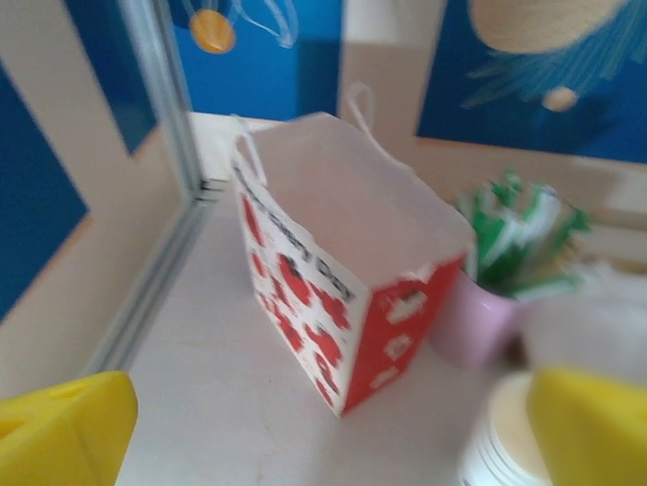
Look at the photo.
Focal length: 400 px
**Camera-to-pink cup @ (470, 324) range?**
roughly 45.3 centimeters

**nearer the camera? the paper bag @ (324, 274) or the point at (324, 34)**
the paper bag @ (324, 274)

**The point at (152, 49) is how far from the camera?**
roughly 56.0 centimeters

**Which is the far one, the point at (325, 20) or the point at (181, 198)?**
the point at (181, 198)

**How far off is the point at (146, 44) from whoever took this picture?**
roughly 55.2 centimeters

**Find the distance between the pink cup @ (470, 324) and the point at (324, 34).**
roughly 42.4 centimeters

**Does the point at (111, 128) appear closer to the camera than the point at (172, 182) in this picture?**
yes

